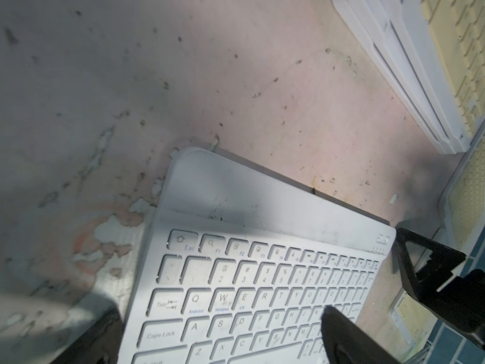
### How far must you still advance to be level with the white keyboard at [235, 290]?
22 millimeters

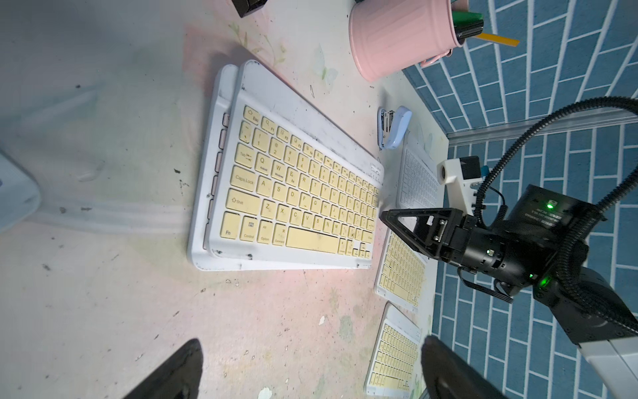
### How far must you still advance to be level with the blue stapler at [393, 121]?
303 millimeters

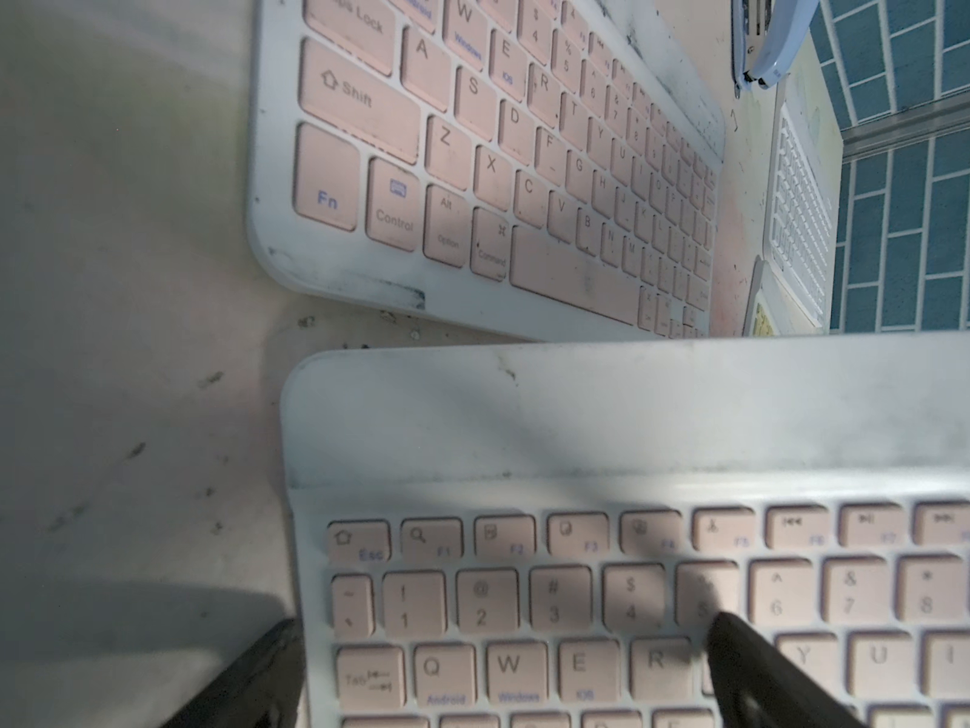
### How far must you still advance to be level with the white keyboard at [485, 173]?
74 millimeters

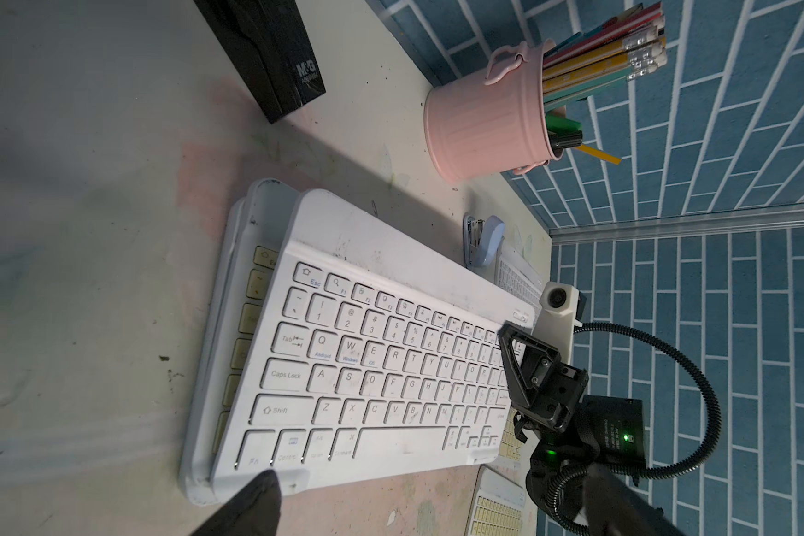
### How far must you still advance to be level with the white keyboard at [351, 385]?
76 millimeters

